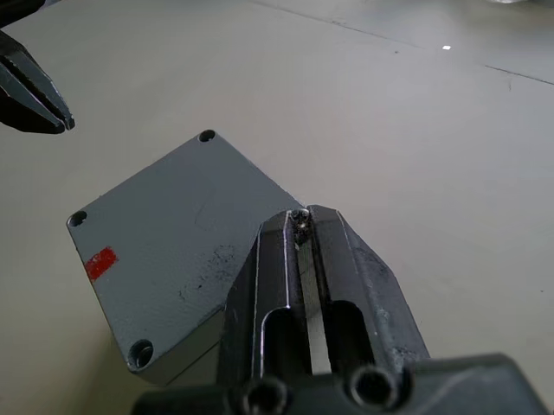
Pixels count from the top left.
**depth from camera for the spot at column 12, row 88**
11.6 cm

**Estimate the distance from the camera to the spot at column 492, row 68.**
21.8 cm

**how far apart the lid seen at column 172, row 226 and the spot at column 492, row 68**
22.5 cm

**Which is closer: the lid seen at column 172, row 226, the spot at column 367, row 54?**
the lid seen at column 172, row 226

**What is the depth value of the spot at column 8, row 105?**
11.6 cm

